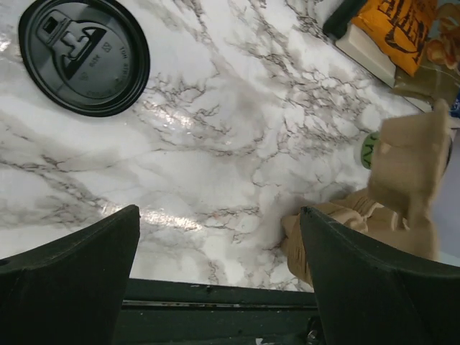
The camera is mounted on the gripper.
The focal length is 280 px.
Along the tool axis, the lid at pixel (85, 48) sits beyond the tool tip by 14 cm.
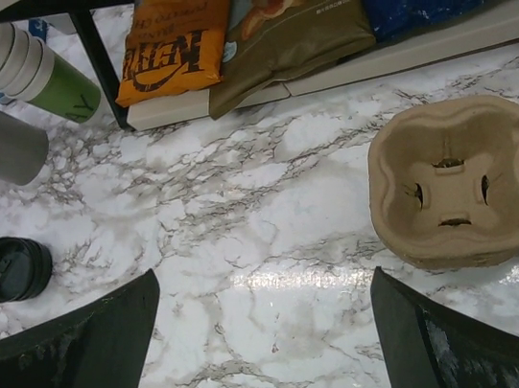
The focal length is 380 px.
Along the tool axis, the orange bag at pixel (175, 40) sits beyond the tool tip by 37 cm.
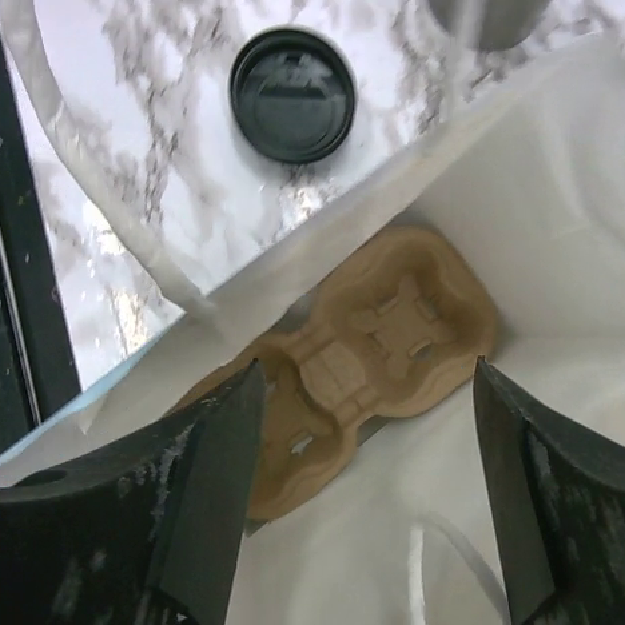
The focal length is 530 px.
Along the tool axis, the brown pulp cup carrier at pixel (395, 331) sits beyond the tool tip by 13 cm.
